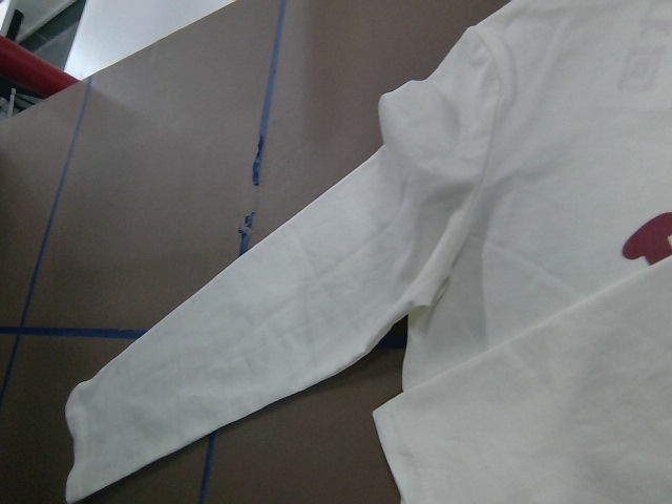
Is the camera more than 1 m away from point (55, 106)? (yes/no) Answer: no
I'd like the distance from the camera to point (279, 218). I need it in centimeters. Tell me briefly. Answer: Relative to the camera, point (279, 218) sits at a depth of 43.4 cm.
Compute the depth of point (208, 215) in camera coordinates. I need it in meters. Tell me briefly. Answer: Along the camera's viewing axis, point (208, 215) is 0.492 m out.
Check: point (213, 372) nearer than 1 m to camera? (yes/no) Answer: yes
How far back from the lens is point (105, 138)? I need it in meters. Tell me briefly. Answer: Point (105, 138) has a depth from the camera of 0.672 m.
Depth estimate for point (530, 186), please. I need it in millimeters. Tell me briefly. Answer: Point (530, 186) has a depth from the camera of 312 mm.
